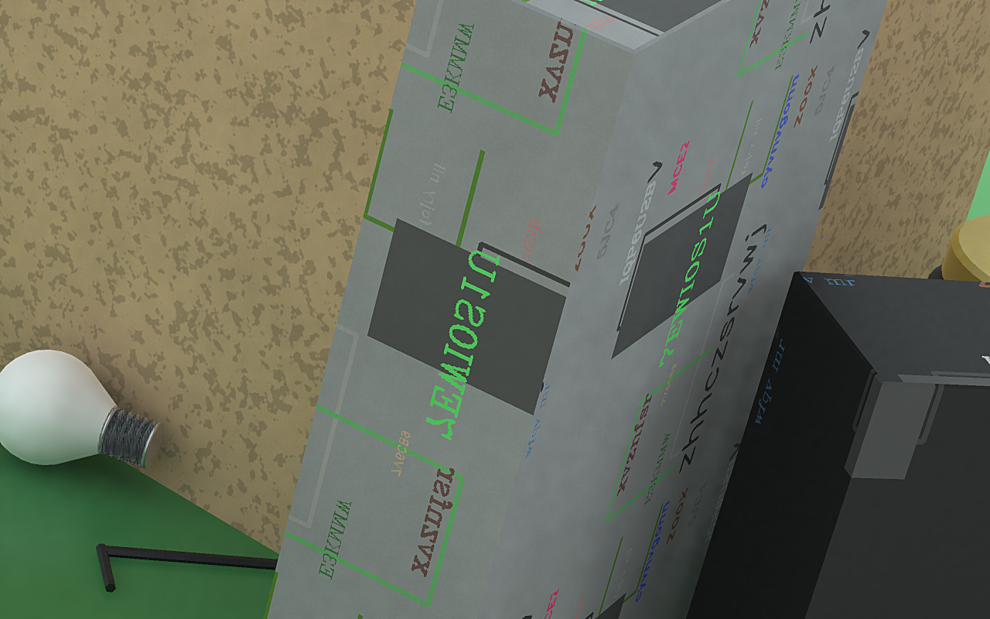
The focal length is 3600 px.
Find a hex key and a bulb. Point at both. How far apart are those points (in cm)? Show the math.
Hex key: pixel (173, 557), depth ~ 117.5 cm
Bulb: pixel (68, 414), depth ~ 118.9 cm
Offset in the image plane ~ 5.9 cm
Depth offset = 118.9 - 117.5 = 1.4 cm
Distance = sqrt(offset in the image plane**2 + depth offset**2) = sqrt(5.9**2 + 1.4**2) = 6.1 cm
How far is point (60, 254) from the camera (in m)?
1.216
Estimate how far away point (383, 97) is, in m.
1.122
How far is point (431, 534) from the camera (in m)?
0.956
